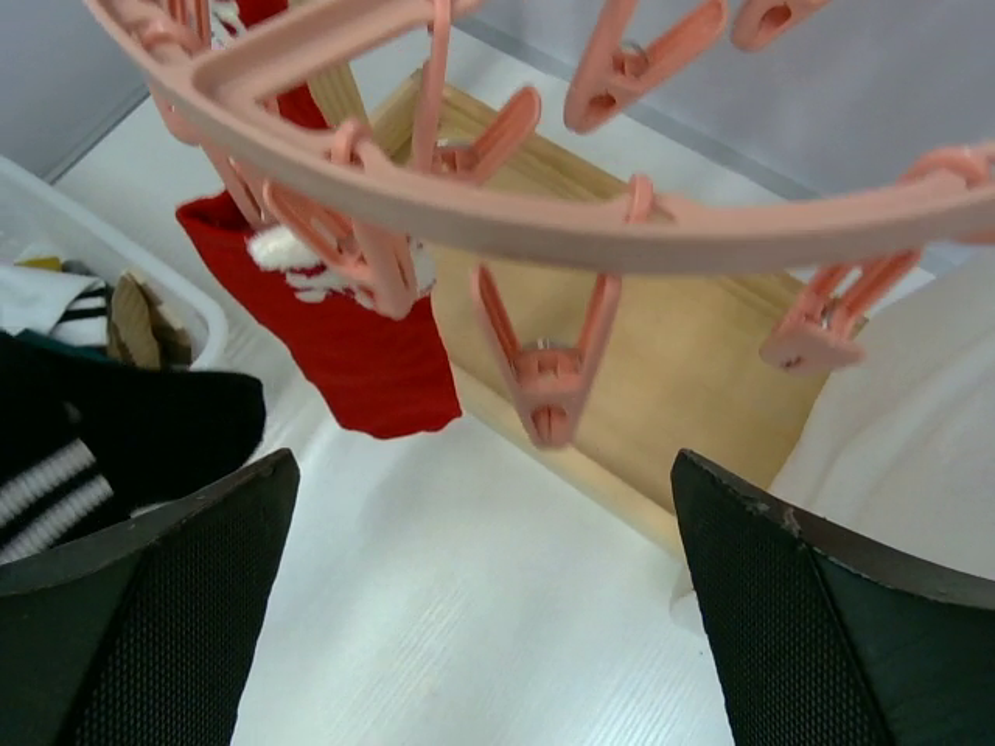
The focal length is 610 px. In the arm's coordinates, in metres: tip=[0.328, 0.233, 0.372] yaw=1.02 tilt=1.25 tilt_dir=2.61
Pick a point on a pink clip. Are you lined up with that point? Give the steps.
Pink clip: at (613, 76)
Spot straight below the gripper: (509, 570)
Offset right in the picture ≈ 0.043 m
Offset up in the picture ≈ 0.137 m
Picture right, in the arm's axes = (cos(yaw), sin(yaw)) = (cos(1.02), sin(1.02)) = (0.523, 0.852)
Picture up, in the arm's axes = (-sin(yaw), cos(yaw)) = (-0.852, 0.523)
Move = offset right * picture right + offset up * picture up = 0.043 * (0.523, 0.852) + 0.137 * (-0.852, 0.523) = (-0.094, 0.108) m
New position = tip + move = (0.328, 0.233) + (-0.094, 0.108) = (0.234, 0.341) m
Length of the move = sqrt((-0.094)^2 + 0.108^2) = 0.143 m
Lined up (within 0.02 m)? 0.143 >= 0.02, so no
